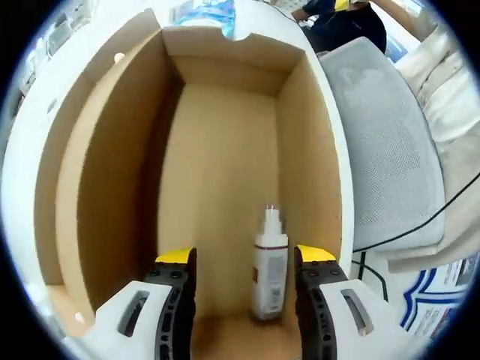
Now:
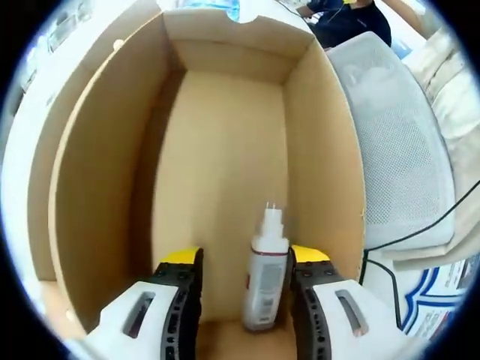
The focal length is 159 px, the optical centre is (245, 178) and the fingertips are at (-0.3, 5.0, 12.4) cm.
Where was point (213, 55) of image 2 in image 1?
[210, 69]
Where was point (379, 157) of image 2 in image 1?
[371, 160]
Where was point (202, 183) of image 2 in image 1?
[203, 188]
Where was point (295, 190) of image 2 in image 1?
[287, 193]
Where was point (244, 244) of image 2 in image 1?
[247, 242]
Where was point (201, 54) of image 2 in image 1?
[199, 68]
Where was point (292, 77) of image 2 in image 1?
[284, 89]
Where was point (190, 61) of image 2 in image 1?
[189, 75]
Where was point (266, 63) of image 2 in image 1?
[259, 76]
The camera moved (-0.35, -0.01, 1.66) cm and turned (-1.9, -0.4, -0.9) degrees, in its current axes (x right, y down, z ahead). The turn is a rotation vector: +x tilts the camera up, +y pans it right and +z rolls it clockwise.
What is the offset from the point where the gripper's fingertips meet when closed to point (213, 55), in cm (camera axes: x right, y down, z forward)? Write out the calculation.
In image 1: (210, 69)
Lens distortion: too large to triangulate
Estimated depth: about 13.4 cm
Right of the camera: about -3.6 cm
Down from the camera: about -13.7 cm
Offset = (right, down, depth) - fingertips = (-3.6, -13.7, 13.4) - (-0.3, 5.0, 12.4) = (-3.3, -18.7, 1.0) cm
Between the fingers? no
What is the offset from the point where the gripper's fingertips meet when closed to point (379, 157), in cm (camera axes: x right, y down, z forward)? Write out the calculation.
In image 1: (371, 160)
Lens distortion: too large to triangulate
Estimated depth: about 19.9 cm
Right of the camera: about 23.0 cm
Down from the camera: about -3.7 cm
Offset = (right, down, depth) - fingertips = (23.0, -3.7, 19.9) - (-0.3, 5.0, 12.4) = (23.3, -8.7, 7.5) cm
Between the fingers? no
